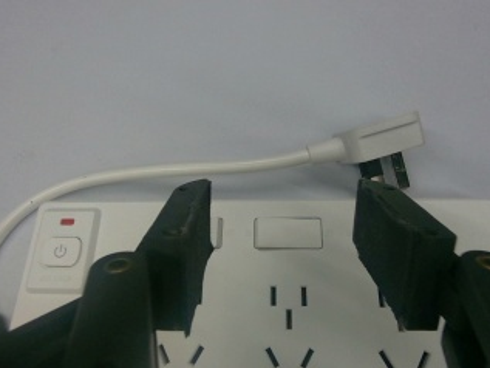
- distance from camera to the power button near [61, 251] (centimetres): 14.9
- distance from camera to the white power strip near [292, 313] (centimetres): 13.5
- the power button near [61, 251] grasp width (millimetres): 12
